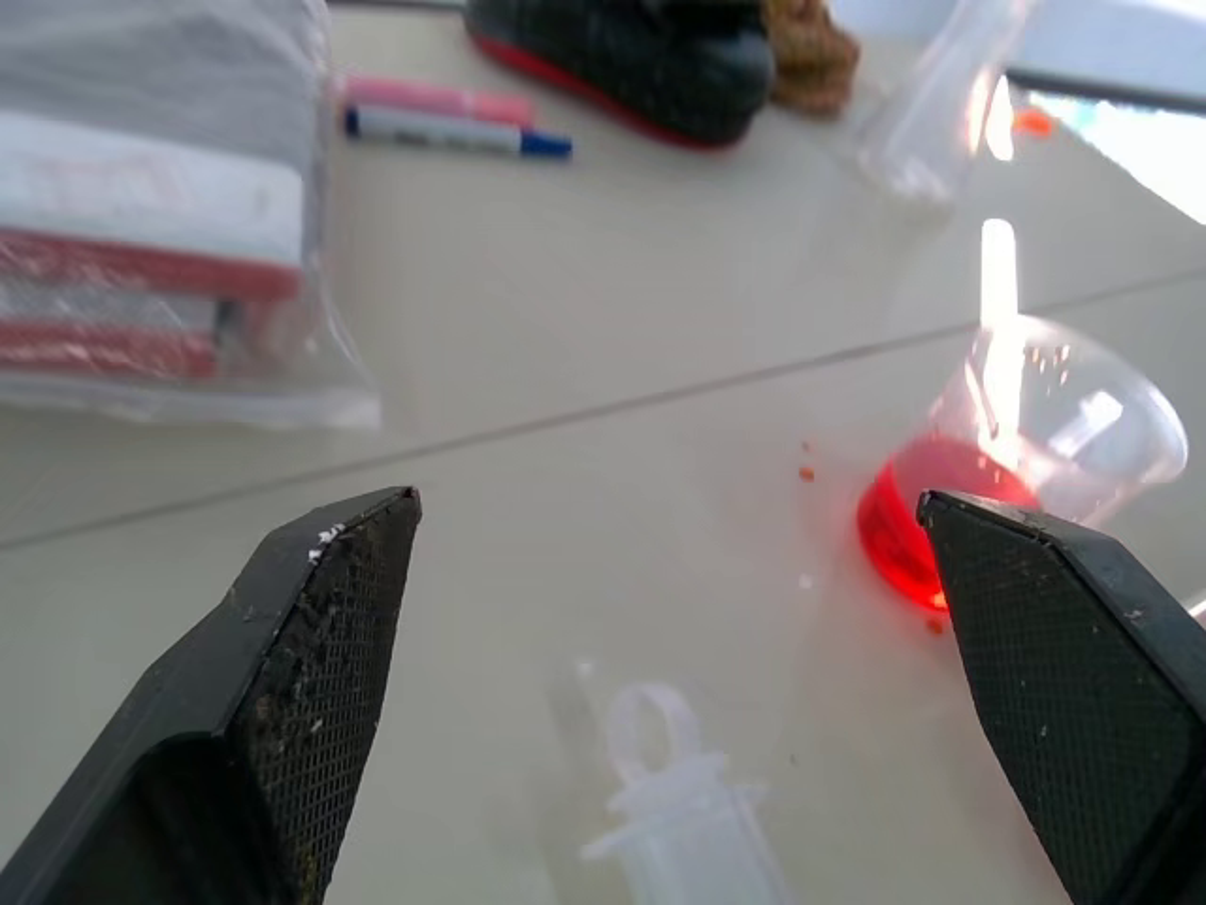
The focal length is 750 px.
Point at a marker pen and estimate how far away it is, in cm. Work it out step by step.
Pixel: (366, 121)
Opposite edges: (344, 120), (571, 144)
Apparent span = sqrt((571 - 344)^2 + (144 - 120)^2) = 228 px
Physical span ≈ 13.4 cm
Distance from the camera = focal length * physical span / apparent span = 750 * 13.4 / 228 = 44.1 cm
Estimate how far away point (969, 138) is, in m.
0.509
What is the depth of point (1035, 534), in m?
0.078
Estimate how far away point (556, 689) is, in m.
0.236
